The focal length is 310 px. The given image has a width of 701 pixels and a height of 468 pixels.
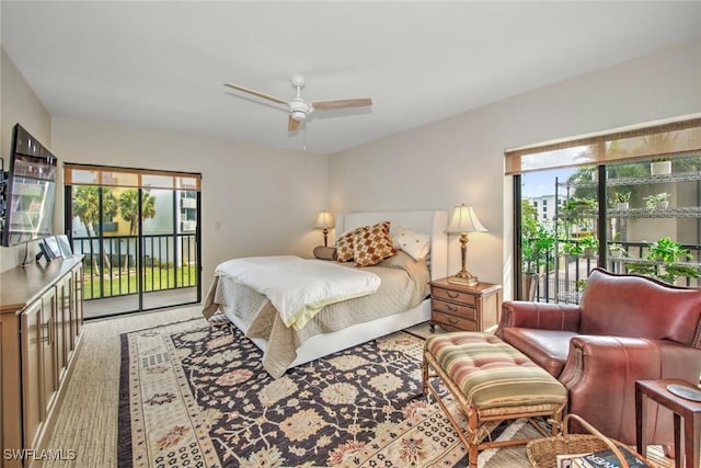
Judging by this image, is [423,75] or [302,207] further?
[302,207]

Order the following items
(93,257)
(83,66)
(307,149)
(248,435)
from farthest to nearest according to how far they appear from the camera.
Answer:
(307,149) → (93,257) → (83,66) → (248,435)

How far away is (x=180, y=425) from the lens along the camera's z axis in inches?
74.5

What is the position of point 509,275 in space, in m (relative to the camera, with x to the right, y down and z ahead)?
(1.75, 0.46, 3.37)

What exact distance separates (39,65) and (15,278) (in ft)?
5.85

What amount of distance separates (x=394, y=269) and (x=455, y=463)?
2137mm

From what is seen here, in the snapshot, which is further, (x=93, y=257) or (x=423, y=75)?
(x=93, y=257)

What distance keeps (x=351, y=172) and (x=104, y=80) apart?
11.3 feet

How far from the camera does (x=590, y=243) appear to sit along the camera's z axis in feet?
9.80

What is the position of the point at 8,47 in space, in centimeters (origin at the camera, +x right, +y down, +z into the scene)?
(-247, -134, 222)

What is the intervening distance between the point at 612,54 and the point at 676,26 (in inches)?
14.1

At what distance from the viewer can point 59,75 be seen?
8.67ft

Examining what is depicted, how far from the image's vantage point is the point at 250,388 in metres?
2.31

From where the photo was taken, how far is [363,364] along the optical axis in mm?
2680

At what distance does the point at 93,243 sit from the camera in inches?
163

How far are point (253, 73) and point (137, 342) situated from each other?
9.45 ft

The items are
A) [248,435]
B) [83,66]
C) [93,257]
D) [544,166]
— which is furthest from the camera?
[93,257]

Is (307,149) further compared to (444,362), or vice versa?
(307,149)

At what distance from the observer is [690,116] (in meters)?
2.24

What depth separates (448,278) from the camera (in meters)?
3.51

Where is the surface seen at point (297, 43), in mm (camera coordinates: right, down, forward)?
(-373, -1338, 2158)

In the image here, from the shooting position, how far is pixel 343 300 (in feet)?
9.16

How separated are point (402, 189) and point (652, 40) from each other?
2740 millimetres
